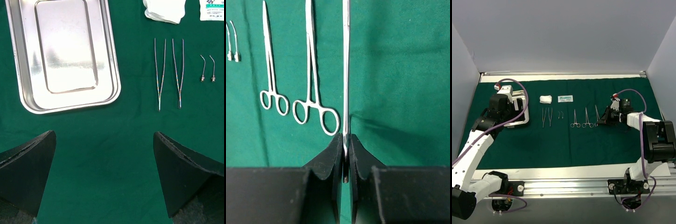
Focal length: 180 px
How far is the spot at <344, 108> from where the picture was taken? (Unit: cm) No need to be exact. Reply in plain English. Measured from the camera, the spot at <344, 108> is 16 cm away.
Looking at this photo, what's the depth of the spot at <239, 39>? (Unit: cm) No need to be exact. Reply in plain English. Seen from the camera, the spot at <239, 39> lies at a depth of 25 cm.
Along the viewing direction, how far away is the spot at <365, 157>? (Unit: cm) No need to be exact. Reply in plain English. From the viewpoint of this photo, the spot at <365, 157> is 9 cm away.
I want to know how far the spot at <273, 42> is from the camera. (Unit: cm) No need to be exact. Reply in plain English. The spot at <273, 42> is at a depth of 21 cm.
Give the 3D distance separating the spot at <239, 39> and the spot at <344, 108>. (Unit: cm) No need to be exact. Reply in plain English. Taking depth into account, the spot at <239, 39> and the spot at <344, 108> are 19 cm apart.
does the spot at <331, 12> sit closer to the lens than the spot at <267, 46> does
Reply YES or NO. YES.
